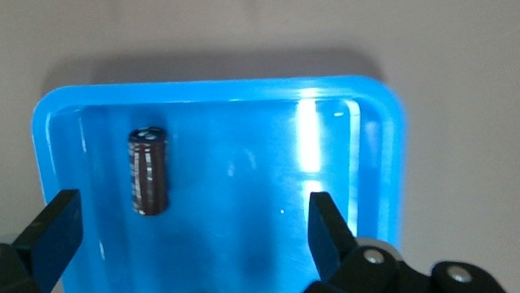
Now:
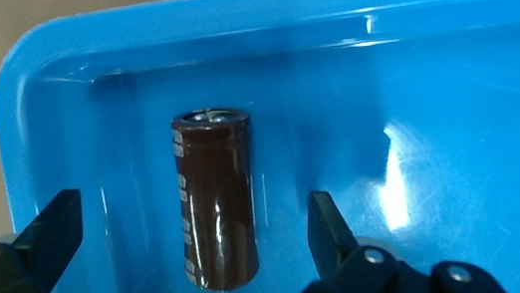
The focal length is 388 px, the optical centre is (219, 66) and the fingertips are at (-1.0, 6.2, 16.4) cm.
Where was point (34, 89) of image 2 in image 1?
[55, 119]
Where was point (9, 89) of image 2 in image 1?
[41, 118]
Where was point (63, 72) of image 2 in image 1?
[69, 109]
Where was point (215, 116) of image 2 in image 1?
[150, 135]
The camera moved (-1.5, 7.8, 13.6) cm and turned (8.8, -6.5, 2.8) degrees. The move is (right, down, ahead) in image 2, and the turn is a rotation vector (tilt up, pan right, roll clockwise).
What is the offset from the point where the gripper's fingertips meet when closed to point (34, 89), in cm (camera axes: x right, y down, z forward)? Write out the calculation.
In image 1: (55, 119)
Lens distortion: small
Without the rotation = (55, 119) rotated by (-8.8, 6.5, -2.8) degrees = (104, 185)
Shift in y = 185 - 89 = 96 px
Pixels from centre = 185 - 66 = 119 px
Depth = (focal length * move down - pixels from centre * move ahead) / shift = (388 * 7.8 - 119 * 13.6) / 96 = (3026.4 - 1618.4) / 96 = 1408 / 96 = 14.7 cm
Right of the camera = (x - centre x) * depth / focal length = (34 - 219) * 14.7 / 388 = -7.0 cm
Down from the camera = (y - centre y) * depth / focal length = (89 - 66) * 14.7 / 388 = 0.9 cm
From the fingertips = (right, down, depth) - fingertips = (-7.0, 0.9, 14.7) - (-1.0, 6.2, 16.4) = (-6.0, -5.3, -1.7) cm
If I closed now, would that point be between the fingertips? no
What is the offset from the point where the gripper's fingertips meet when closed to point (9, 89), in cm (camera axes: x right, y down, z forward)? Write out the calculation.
In image 1: (41, 118)
Lens distortion: small
Without the rotation = (41, 118) rotated by (-8.8, 6.5, -2.8) degrees = (91, 184)
Shift in y = 184 - 89 = 95 px
Pixels from centre = 184 - 66 = 118 px
Depth = (focal length * move down - pixels from centre * move ahead) / shift = (388 * 7.8 - 118 * 13.6) / 95 = (3026.4 - 1604.8) / 95 = 1421.6 / 95 = 15.0 cm
Right of the camera = (x - centre x) * depth / focal length = (9 - 219) * 15.0 / 388 = -8.1 cm
Down from the camera = (y - centre y) * depth / focal length = (89 - 66) * 15.0 / 388 = 0.9 cm
From the fingertips = (right, down, depth) - fingertips = (-8.1, 0.9, 15.0) - (-1.0, 6.2, 16.4) = (-7.1, -5.3, -1.4) cm
If I closed now, would that point be between the fingertips? no
